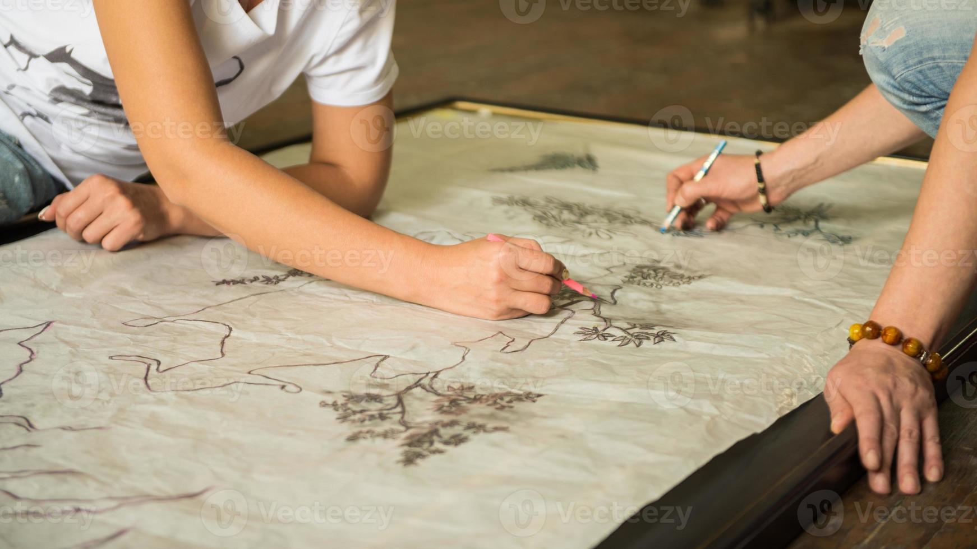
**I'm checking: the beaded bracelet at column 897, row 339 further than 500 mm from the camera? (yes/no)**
Yes.

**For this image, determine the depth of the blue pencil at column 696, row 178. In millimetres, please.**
1329 mm.

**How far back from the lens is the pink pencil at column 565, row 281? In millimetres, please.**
1111 mm.

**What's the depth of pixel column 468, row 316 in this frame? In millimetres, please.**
1109 mm.

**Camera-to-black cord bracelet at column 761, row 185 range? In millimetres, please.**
1320 mm.

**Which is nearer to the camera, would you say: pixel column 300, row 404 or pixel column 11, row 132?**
Pixel column 300, row 404.

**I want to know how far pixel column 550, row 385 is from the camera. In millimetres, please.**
1007 mm.

